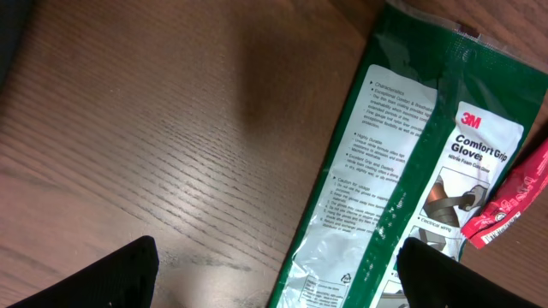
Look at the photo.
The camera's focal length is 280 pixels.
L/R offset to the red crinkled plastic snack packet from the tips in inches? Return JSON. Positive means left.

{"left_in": -7.1}

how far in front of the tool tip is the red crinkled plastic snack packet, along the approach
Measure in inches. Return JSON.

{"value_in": 3.9}

